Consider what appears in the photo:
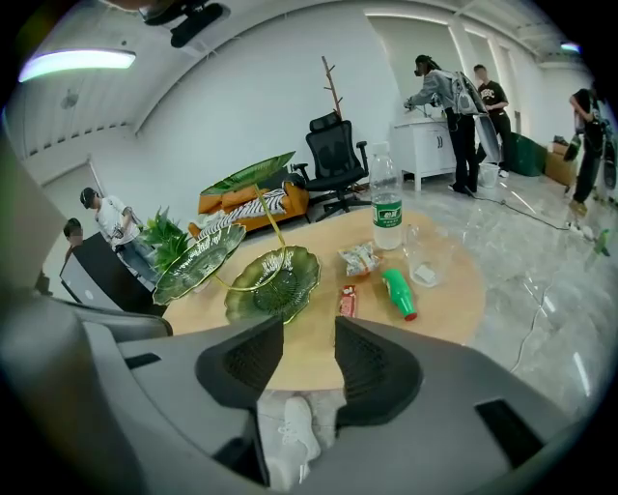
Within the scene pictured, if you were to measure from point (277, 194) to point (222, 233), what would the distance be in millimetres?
1456

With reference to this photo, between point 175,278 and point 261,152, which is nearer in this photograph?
point 175,278

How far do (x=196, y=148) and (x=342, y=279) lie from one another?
2.701 metres

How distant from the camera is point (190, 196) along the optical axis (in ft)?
6.820

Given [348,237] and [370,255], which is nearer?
[370,255]

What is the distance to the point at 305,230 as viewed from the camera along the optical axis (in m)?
0.549

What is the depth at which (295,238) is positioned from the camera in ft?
1.733

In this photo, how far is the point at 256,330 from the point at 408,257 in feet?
1.076

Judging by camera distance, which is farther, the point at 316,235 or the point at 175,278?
the point at 316,235

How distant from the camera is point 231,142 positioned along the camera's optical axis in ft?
5.396

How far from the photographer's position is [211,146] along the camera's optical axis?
1656 mm

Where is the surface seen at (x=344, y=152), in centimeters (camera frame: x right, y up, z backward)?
(38.0, 99.1, -135.6)

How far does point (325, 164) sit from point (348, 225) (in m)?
1.286

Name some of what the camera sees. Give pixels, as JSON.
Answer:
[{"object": "white shoe", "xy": [300, 419]}]

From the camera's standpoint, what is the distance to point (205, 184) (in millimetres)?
1976

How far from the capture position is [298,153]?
173.3 centimetres

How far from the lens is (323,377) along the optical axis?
0.567 ft

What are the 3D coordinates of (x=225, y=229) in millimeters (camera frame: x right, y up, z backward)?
(-177, 38, -291)
